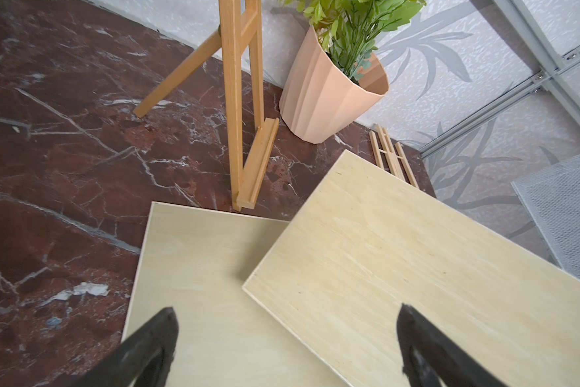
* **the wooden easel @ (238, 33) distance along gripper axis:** 19.9 cm
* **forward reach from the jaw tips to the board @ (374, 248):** 18.7 cm
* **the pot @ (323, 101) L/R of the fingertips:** Right
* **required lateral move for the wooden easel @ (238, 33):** Left
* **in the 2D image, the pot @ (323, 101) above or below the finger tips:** Above
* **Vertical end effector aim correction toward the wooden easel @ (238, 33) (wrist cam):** Up
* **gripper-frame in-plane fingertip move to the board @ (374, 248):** Right by 12.7 cm and down by 12.4 cm
